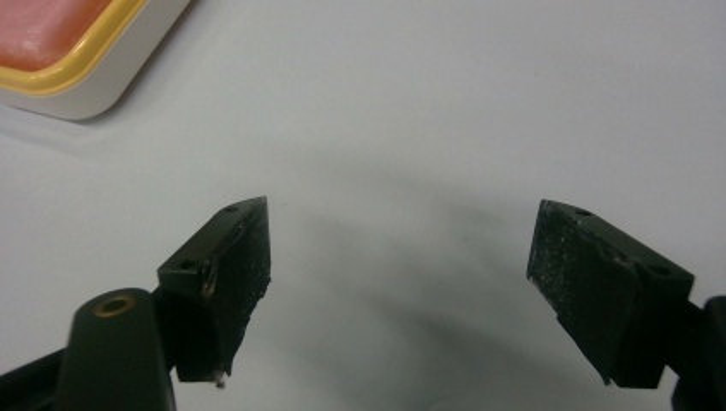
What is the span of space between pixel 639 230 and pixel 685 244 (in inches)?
0.65

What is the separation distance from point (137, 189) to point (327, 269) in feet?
0.35

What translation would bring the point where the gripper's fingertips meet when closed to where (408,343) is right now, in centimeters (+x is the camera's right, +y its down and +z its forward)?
(0.9, 4.6, 2.9)

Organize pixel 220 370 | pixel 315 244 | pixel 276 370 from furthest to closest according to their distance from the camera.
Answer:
pixel 315 244, pixel 276 370, pixel 220 370

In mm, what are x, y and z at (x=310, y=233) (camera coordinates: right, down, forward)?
(-23, 13, 164)

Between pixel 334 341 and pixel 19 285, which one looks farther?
pixel 19 285

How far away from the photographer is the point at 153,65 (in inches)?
8.62

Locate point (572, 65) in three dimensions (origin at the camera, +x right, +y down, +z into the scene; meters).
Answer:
(0.107, -0.071, 0.188)

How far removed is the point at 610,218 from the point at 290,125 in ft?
0.50

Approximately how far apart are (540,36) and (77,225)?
255 millimetres

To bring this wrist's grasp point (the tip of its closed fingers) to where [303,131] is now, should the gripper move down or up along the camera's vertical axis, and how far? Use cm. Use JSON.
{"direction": "up", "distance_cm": 4.4}

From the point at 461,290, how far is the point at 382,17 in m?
0.16

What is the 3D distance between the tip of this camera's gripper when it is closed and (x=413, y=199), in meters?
0.06

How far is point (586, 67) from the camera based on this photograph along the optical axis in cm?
18.6

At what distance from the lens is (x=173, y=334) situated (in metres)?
0.07

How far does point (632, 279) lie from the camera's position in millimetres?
67

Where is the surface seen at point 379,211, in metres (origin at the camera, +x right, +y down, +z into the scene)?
(0.007, 0.003, 0.165)

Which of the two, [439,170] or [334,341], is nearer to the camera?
[334,341]

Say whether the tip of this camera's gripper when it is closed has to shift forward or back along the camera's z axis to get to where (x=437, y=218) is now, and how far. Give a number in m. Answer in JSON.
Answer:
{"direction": "forward", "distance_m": 0.049}

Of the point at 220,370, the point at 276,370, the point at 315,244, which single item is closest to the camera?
the point at 220,370

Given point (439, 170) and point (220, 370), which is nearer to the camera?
point (220, 370)

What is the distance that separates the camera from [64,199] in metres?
0.19

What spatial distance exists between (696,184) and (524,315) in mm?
95

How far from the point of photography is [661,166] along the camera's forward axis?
0.16m

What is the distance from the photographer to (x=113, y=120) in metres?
0.20

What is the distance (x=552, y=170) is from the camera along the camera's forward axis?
0.17m

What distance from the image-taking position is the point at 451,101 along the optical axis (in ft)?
0.61
